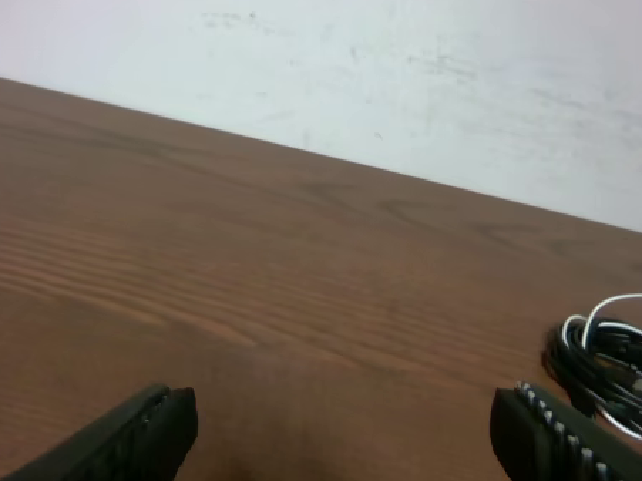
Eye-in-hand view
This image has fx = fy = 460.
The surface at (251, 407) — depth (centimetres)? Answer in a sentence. The z-distance from the camera to the surface at (251, 407) is 27.8 centimetres.
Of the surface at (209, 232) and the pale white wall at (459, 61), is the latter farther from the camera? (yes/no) Yes.
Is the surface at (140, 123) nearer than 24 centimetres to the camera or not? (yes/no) No.
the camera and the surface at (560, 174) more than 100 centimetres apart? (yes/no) No.
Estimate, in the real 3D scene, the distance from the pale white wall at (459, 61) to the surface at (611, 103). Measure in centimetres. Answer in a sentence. The segment joining the pale white wall at (459, 61) and the surface at (611, 103) has a length of 19.3 centimetres.
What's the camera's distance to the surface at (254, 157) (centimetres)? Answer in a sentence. From the viewpoint of this photo, the surface at (254, 157) is 56.8 centimetres away.
